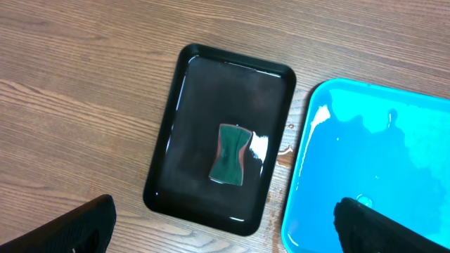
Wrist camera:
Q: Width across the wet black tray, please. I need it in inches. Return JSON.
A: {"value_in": 7.8}
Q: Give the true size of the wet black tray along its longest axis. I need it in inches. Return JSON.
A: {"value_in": 11.5}
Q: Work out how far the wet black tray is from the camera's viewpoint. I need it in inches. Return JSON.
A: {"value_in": 15.3}
